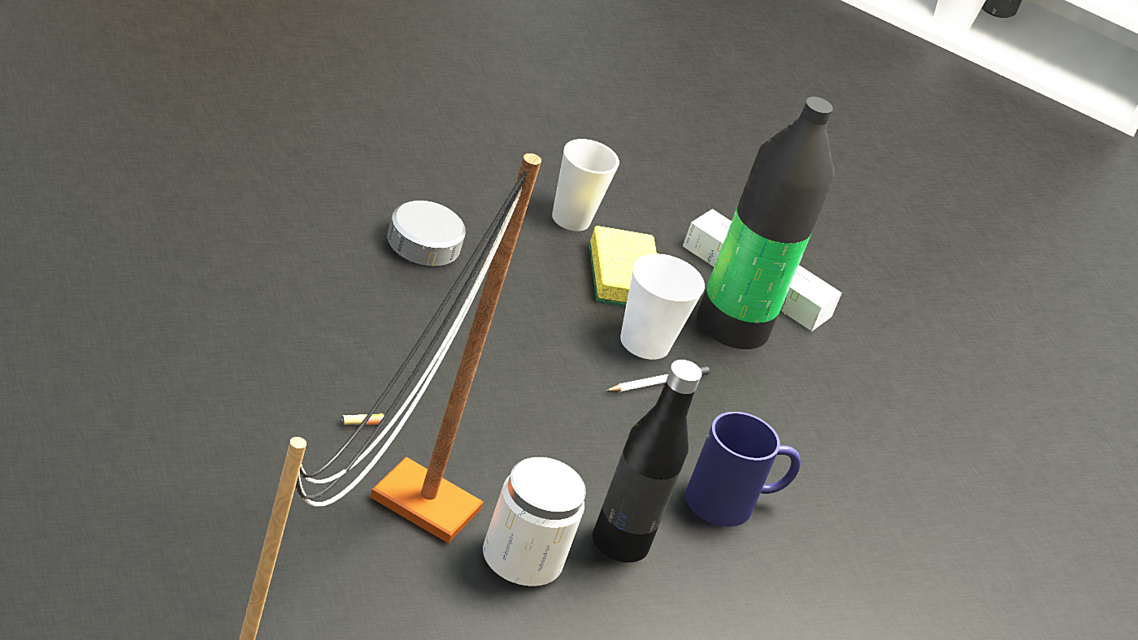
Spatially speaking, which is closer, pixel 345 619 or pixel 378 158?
pixel 345 619

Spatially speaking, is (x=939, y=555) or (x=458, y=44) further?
(x=458, y=44)

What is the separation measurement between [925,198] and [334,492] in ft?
3.45

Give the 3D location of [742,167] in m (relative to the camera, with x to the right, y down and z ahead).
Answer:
(0.220, -0.193, 2.997)

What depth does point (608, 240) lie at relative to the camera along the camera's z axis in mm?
2743

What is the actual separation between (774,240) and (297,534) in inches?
25.82

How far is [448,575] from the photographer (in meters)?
2.29

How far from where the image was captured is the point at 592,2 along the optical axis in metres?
3.22

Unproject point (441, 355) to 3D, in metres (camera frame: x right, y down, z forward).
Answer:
(-0.116, 0.032, 2.150)

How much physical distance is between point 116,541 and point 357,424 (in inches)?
12.24

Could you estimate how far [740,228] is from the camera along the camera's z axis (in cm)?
261.9

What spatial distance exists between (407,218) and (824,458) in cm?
53.9

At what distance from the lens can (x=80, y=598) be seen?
7.021 ft

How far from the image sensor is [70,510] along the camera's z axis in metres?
2.22

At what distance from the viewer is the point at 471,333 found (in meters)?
2.22

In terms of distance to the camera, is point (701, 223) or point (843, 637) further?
point (701, 223)

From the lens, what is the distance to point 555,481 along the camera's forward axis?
89.43 inches
